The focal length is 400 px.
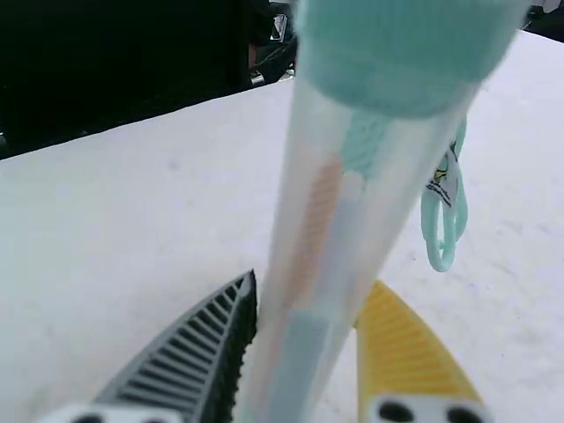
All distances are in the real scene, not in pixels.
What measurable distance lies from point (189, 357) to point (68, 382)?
0.610 ft

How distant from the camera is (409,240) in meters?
0.295

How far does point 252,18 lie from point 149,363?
2.137ft

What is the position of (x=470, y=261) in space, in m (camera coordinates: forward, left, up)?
(0.277, -0.130, -0.034)

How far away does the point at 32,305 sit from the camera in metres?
0.271

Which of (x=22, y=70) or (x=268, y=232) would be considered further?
(x=22, y=70)

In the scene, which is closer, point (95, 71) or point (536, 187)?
point (536, 187)

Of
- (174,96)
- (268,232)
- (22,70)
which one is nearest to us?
(268,232)

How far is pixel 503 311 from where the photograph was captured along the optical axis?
0.812 feet

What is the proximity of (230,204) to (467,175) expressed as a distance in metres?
0.205

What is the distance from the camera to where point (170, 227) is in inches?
12.58

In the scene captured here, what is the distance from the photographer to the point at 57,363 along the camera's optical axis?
239mm

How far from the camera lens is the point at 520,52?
0.513 metres

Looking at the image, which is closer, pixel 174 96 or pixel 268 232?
pixel 268 232

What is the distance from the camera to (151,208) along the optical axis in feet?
1.109

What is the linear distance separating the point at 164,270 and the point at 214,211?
0.067 meters

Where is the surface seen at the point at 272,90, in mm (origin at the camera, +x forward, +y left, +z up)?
(471, 12, 143)

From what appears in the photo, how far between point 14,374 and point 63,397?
38mm

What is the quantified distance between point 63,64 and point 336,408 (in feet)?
1.778

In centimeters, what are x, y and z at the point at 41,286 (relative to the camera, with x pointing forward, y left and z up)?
(28.2, 17.0, -5.3)

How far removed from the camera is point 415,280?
0.882 ft

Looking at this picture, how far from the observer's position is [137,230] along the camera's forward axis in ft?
1.049

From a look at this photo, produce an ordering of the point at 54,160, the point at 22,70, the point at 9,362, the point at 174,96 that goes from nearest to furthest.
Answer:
the point at 9,362 → the point at 54,160 → the point at 22,70 → the point at 174,96
